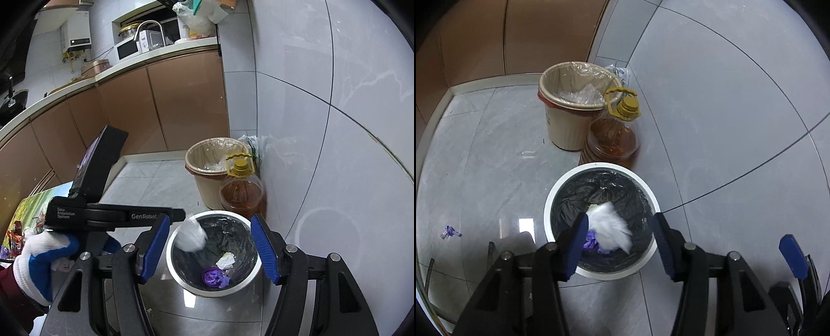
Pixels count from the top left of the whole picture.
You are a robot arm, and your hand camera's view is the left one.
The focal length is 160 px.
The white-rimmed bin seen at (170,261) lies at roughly 35.4 centimetres from the camera.
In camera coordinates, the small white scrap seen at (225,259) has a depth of 52.2 centimetres.
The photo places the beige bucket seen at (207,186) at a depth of 66.5 centimetres.
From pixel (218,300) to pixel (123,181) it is 101.6 centimetres.
